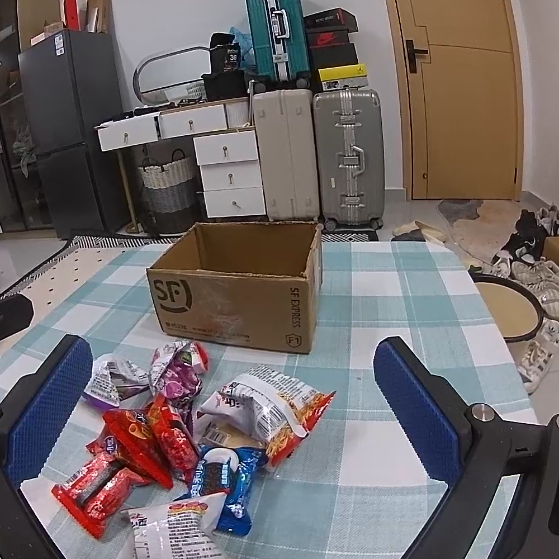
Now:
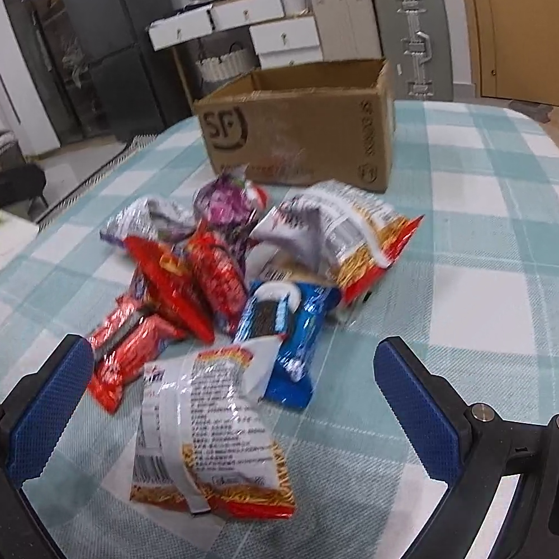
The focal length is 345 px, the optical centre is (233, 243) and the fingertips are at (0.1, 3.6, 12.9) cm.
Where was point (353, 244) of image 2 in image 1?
[278, 425]
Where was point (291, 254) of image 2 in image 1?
[230, 422]
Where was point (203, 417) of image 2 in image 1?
[179, 549]
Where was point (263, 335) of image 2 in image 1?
[213, 490]
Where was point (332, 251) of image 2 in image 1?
[262, 431]
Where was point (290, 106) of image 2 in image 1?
[230, 285]
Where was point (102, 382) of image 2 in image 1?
[88, 517]
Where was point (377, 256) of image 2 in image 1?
[296, 430]
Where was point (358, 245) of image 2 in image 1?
[281, 425]
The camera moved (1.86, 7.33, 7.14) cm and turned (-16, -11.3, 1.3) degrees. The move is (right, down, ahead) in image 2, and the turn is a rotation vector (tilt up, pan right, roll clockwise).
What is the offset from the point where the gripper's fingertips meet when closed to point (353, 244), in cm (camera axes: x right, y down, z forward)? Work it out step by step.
In image 1: (278, 425)
Lens distortion: too large to triangulate
Depth: about 20.1 cm
Right of the camera: about 7.4 cm
Down from the camera: about 0.0 cm
From the fingertips = (right, down, depth) - fingertips = (7.4, 0.0, 20.1) - (0.1, 3.6, 12.9) = (7.3, -3.6, 7.2) cm
Between the fingers? no
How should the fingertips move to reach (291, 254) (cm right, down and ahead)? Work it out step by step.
In image 1: (230, 422)
Lens distortion: too large to triangulate
Depth: about 24.0 cm
Right of the camera = (x - centre x) * depth / focal length = (291 - 233) * 24.0 / 345 = 4.0 cm
Down from the camera = (y - centre y) * depth / focal length = (254 - 243) * 24.0 / 345 = 0.8 cm
From the fingertips = (right, down, depth) - fingertips = (4.0, 0.8, 24.0) - (0.1, 3.6, 12.9) = (3.9, -2.8, 11.1) cm
Between the fingers? no
